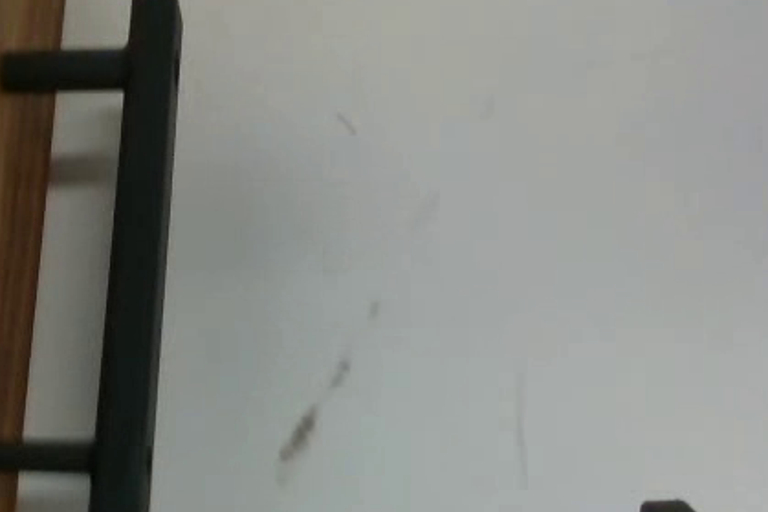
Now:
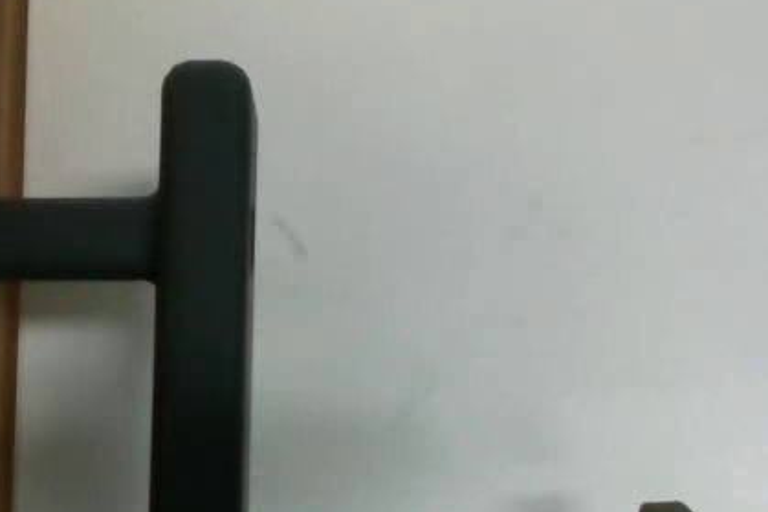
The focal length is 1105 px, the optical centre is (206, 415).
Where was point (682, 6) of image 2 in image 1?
[571, 2]
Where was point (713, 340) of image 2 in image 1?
[595, 171]
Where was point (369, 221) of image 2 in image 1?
[393, 116]
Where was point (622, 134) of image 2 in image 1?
[539, 67]
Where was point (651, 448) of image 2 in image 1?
[561, 230]
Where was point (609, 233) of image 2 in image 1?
[533, 118]
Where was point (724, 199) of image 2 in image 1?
[598, 98]
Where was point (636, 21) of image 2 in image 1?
[545, 10]
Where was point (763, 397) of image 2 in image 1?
[625, 199]
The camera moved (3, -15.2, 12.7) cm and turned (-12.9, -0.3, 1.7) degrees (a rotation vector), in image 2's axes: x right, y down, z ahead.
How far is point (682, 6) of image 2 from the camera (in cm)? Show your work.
In image 1: (571, 2)
Lens distortion: small
Without the rotation = (571, 2) rotated by (12.9, 0.3, -1.7) degrees = (605, -327)
Shift in y = -327 − 6 = -333 px
Pixels from centre = -327 − 415 = -742 px
Depth = (focal length × move down − pixels from centre × move ahead) ÷ shift = (1105 × (-15.2) − (-742) × 12.7) ÷ (-333) = (-16796 − (-9423.4)) ÷ (-333) = -7372.6 ÷ (-333) = 22.1 cm
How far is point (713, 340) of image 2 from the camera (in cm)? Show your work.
In image 1: (595, 171)
Lens distortion: small
Without the rotation = (595, 171) rotated by (12.9, 0.3, -1.7) degrees = (622, -122)
Shift in y = -122 − 340 = -462 px
Pixels from centre = -122 − 415 = -537 px
Depth = (focal length × move down − pixels from centre × move ahead) ÷ shift = (1105 × (-15.2) − (-537) × 12.7) ÷ (-462) = (-16796 − (-6819.9)) ÷ (-462) = -9976.1 ÷ (-462) = 21.6 cm
